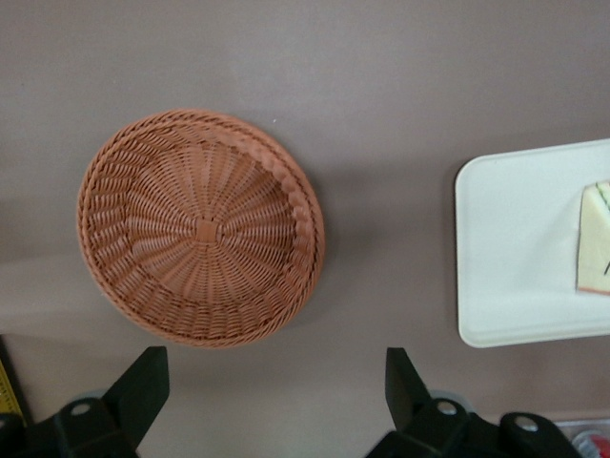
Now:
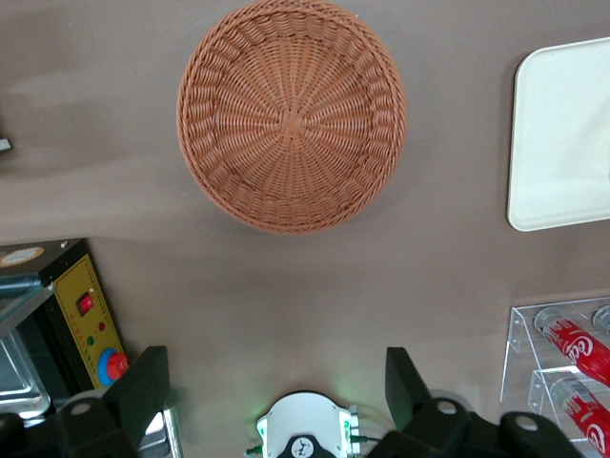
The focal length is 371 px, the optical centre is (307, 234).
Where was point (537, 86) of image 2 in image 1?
[480, 193]
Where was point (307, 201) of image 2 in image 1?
[228, 309]
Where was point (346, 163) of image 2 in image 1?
[269, 271]
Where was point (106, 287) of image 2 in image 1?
[21, 386]
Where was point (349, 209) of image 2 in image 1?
[268, 324]
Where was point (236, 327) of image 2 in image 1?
[163, 433]
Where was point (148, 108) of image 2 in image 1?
[61, 208]
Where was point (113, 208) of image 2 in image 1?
[28, 306]
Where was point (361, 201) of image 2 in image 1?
[280, 318]
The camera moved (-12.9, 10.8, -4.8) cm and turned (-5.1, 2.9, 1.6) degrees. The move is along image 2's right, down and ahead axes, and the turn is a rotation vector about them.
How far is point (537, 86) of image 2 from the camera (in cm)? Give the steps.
Match in image 1: (480, 193)
Lens distortion: small
Corrected for the turn = (480, 193) rotated by (5.1, -2.9, -1.6) degrees = (458, 156)
Parallax in x = 458 - 537 = -79 px
Pixels from centre = 458 - 307 = 151 px
Depth = (focal length · move right - pixels from centre · move ahead) / parallax = (371 · (-12.9) - 151 · (-4.8)) / (-79) = (-4785.9 - (-724.8)) / (-79) = -4061.1 / (-79) = 51.4 cm
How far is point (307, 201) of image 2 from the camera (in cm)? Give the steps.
Match in image 1: (228, 309)
Lens distortion: small
Corrected for the turn = (228, 309) rotated by (5.1, -2.9, -1.6) degrees = (211, 278)
Parallax in x = 211 - 307 = -96 px
Pixels from centre = 211 - 307 = -96 px
Depth = (focal length · move right - pixels from centre · move ahead) / parallax = (371 · (-12.9) - (-96) · (-4.8)) / (-96) = (-4785.9 - 460.8) / (-96) = -5246.7 / (-96) = 54.7 cm
